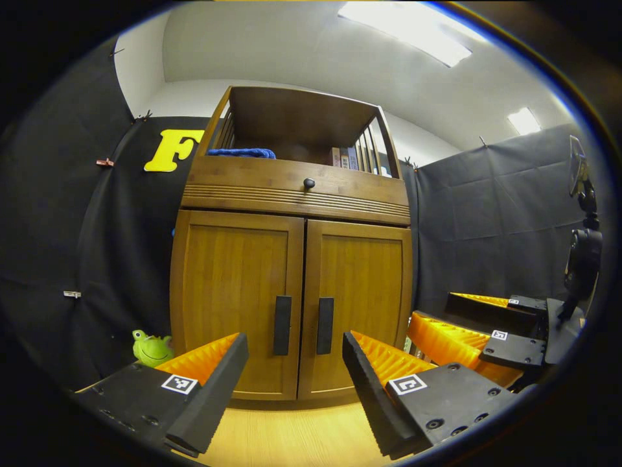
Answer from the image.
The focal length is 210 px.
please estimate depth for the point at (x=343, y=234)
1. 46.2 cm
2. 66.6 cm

1.

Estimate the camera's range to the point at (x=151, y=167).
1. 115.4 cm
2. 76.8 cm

2.

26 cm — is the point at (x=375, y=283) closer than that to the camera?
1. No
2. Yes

1.

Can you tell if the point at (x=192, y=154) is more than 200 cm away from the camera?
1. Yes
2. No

2.

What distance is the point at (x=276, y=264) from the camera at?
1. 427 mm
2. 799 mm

1.

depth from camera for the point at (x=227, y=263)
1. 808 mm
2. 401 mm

2.

